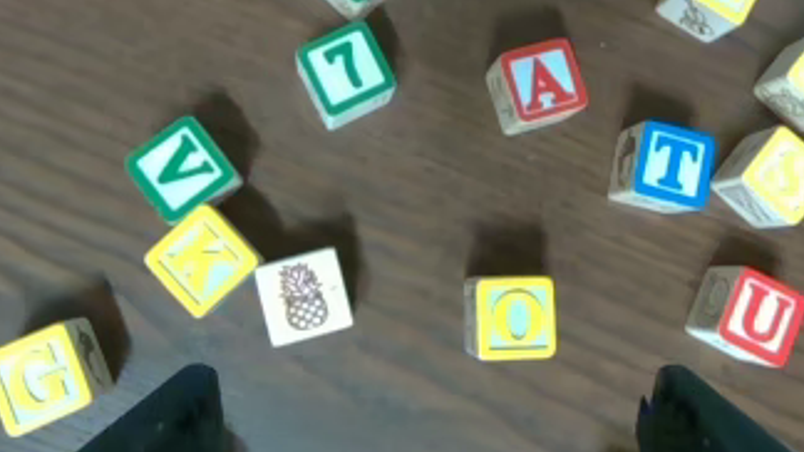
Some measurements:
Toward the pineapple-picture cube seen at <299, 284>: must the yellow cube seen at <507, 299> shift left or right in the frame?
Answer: left
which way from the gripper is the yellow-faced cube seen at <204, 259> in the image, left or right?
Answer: left
